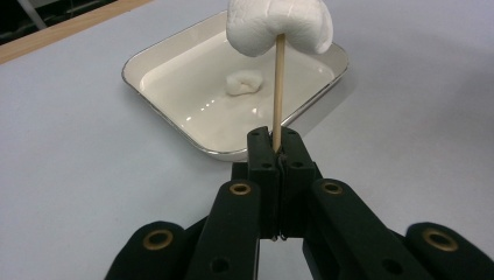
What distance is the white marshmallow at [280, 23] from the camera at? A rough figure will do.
Roughly 91 millimetres.
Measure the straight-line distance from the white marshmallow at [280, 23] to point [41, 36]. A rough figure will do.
Roughly 391 millimetres.
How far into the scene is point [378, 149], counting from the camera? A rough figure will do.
Roughly 171 millimetres.
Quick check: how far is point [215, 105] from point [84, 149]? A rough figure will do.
Roughly 103 millimetres.
